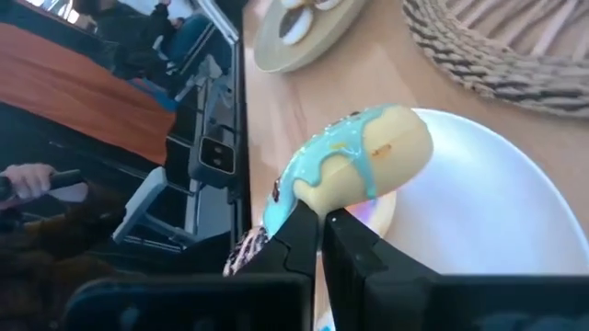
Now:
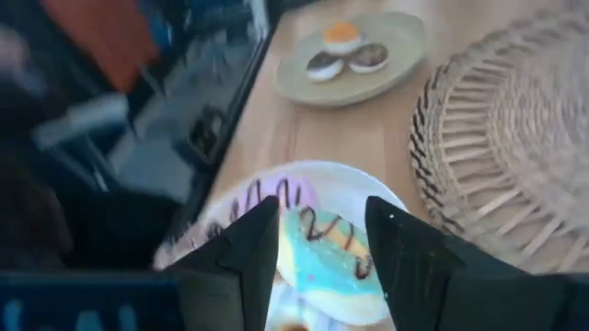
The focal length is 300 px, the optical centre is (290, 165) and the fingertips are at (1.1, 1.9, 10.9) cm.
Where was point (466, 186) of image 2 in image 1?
[502, 37]
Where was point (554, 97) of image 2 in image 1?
out of view
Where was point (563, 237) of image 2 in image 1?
out of view
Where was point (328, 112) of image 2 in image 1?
[319, 63]
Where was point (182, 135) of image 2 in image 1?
[197, 162]
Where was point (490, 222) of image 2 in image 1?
[557, 55]
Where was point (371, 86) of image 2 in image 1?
[344, 11]
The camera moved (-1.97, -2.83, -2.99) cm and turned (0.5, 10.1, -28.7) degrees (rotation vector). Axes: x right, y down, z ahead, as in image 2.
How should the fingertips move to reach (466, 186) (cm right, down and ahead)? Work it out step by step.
In image 1: (502, 37)
Lens distortion: small
Corrected for the turn = (502, 37) rotated by (-0.5, -10.1, 28.7) degrees = (462, 146)
Shift in y = 146 − 186 = -40 px
Pixels from centre = 146 − 165 = -19 px
Depth = (focal length × move down − pixels from centre × move ahead) / shift = (300 × (-2.83) − (-19) × (-2.99)) / (-40) = (-849 − 56.81) / (-40) = -905.81 / (-40) = 22.6 cm
Right of the camera = (x − centre x) × depth / focal length = (466 − 290) × 22.6 / 300 = 13.3 cm
Down from the camera = (y − centre y) × depth / focal length = (186 − 165) × 22.6 / 300 = 1.6 cm
Offset = (right, down, depth) − fingertips = (13.3, 1.6, 22.6) − (1.1, 1.9, 10.9) = (12.2, -0.3, 11.7) cm
Between the fingers? no
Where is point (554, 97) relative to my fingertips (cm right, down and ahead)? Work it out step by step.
In image 1: out of view, so can't triangulate
Depth ≈ 24.3 cm
Right of the camera ≈ 21.7 cm
Down from the camera ≈ -5.6 cm
Offset = (right, down, depth) − fingertips = (21.7, -5.6, 24.3) − (1.1, 1.9, 10.9) = (20.6, -7.5, 13.4) cm
Between the fingers? no
